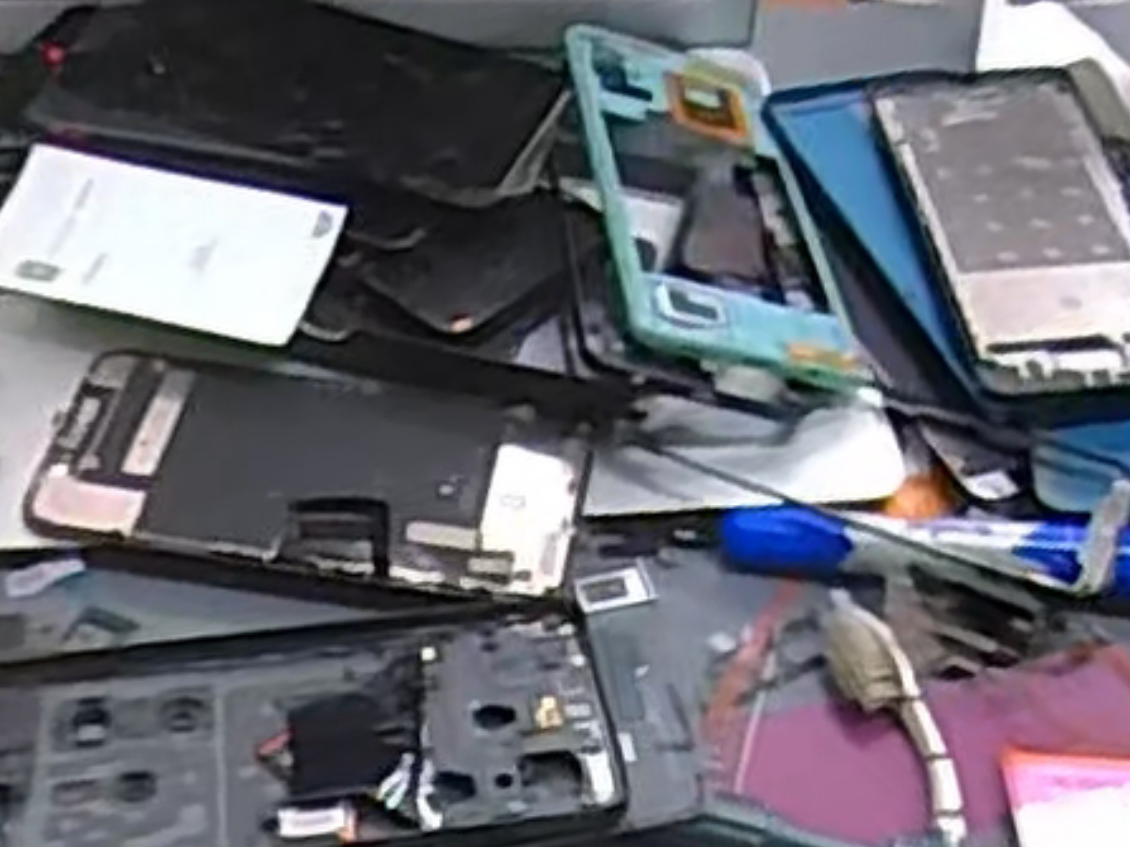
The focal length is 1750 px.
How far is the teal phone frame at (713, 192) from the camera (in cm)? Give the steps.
Endpoints: (567, 31), (866, 386)
Physical size ~ 14.7 cm
Size in the image = sqrt((866 - 567)**2 + (386 - 31)**2) = 464 px
Depth = focal length * physical size / size in the image = 1750 * 14.7 / 464 = 55.4 cm
